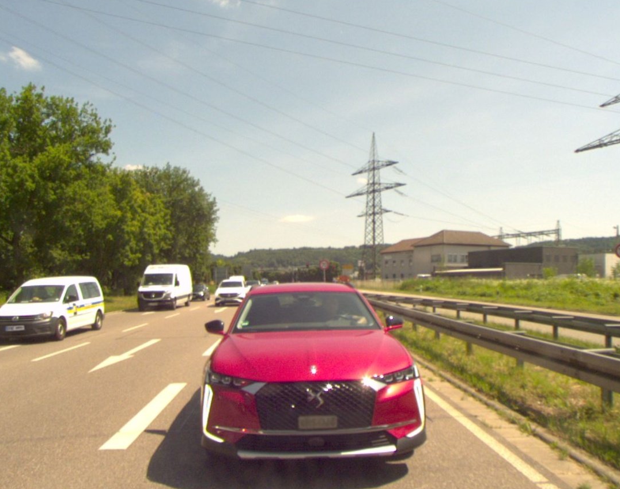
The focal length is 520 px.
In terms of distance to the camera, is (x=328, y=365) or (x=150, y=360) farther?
(x=150, y=360)

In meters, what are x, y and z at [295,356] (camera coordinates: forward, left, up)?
(4.48, 0.15, -0.98)

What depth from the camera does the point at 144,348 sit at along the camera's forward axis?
1272cm

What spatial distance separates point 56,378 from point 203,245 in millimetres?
58542

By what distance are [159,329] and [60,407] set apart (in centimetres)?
1079

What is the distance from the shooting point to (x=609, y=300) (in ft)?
98.7

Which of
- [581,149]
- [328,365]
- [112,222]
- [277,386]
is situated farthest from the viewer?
[581,149]

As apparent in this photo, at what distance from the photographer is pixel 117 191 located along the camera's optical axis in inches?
1309

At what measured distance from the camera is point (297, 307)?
559cm

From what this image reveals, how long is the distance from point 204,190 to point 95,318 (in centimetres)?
4000

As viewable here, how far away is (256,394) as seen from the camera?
3769mm

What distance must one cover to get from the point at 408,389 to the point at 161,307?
25.2 meters

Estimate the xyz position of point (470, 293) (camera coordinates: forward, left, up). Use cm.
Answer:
(4801, -1427, -451)

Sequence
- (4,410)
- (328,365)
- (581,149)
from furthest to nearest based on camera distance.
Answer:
1. (581,149)
2. (4,410)
3. (328,365)

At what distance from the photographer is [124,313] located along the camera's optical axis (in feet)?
88.0

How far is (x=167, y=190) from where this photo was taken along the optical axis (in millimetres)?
54425

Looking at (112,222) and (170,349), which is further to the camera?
(112,222)

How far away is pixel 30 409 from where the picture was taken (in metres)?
6.79

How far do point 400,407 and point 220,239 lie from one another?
2866 inches

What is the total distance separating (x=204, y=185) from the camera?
177 ft

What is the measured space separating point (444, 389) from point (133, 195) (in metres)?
31.4

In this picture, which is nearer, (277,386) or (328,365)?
(277,386)

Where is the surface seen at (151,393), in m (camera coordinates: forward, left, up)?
(7.63, 2.42, -2.25)
